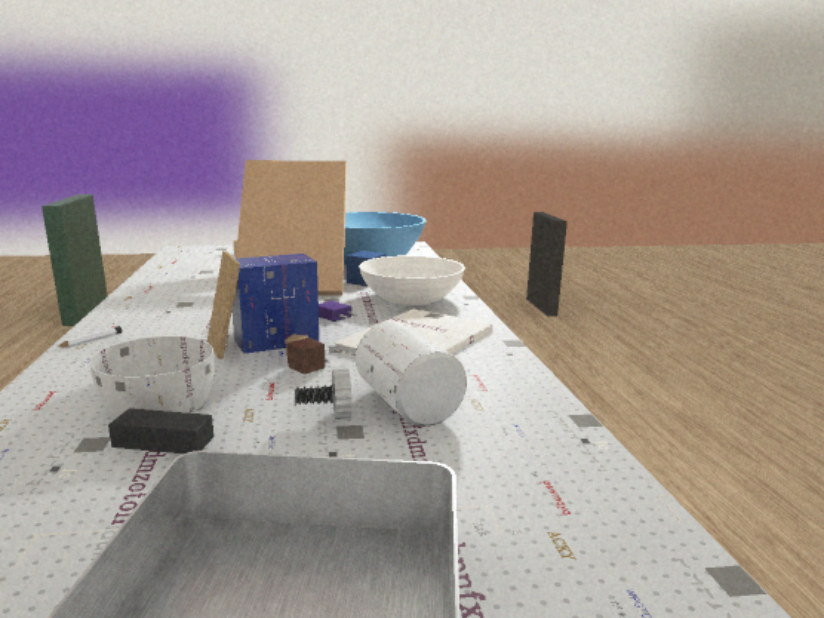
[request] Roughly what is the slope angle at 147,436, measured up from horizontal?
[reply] 89°
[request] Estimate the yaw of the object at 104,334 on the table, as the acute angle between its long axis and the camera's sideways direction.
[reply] 56°
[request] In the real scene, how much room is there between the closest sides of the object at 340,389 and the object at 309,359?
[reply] 3.6 inches
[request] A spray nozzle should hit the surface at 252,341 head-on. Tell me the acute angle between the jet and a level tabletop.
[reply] 0°
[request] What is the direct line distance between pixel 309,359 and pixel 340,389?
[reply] 5.5 inches
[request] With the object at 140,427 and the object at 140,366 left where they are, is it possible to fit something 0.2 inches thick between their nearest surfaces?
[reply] yes
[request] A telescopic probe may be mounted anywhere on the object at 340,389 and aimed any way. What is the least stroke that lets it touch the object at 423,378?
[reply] 0.8 inches
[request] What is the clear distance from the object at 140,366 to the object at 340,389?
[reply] 3.5 inches
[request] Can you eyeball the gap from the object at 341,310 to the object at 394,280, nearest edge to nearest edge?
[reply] 2.4 inches
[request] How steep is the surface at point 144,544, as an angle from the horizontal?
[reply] 90°
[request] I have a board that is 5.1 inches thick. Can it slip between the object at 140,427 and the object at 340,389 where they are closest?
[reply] no
